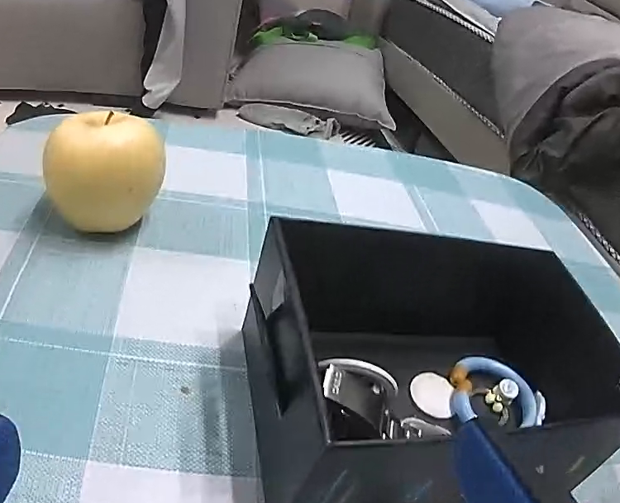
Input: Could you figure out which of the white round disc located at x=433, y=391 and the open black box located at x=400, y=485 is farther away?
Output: the white round disc
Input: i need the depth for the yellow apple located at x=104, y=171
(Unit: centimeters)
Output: 26.0cm
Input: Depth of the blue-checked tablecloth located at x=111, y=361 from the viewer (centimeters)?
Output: 22.5cm
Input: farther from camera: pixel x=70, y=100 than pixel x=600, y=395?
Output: yes
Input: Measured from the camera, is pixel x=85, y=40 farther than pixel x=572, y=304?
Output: yes
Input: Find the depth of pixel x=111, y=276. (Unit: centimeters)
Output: 27.1cm
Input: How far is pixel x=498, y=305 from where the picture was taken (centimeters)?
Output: 29.4cm
